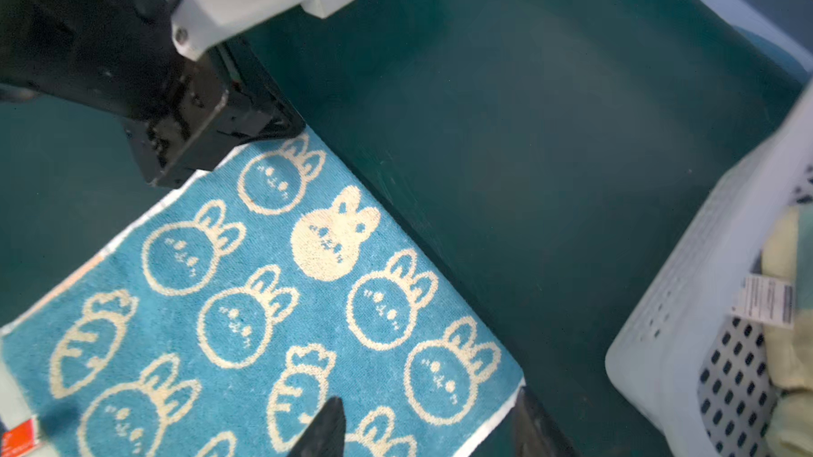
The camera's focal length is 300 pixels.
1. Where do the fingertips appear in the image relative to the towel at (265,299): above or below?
below
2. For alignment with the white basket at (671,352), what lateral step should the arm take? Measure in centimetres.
right: 10.1 centimetres
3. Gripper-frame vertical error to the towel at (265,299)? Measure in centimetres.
down: 4.3 centimetres
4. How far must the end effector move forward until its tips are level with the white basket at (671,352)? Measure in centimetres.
2.5 centimetres
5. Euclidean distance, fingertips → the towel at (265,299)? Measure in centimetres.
15.8 centimetres
